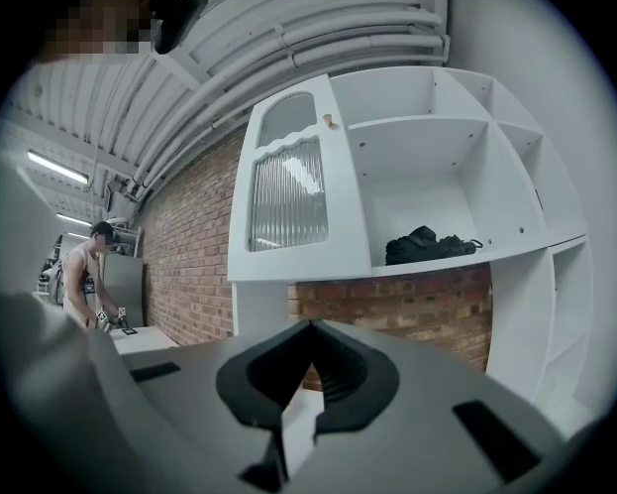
Input: Point to the white cabinet door. It may not be in the frame, in which case answer 'absent'.
Output: x=287, y=198
Input: Along the viewing direction, how far away is the small knob? It may not be in the frame, in which case answer 'absent'.
Output: around 265 mm
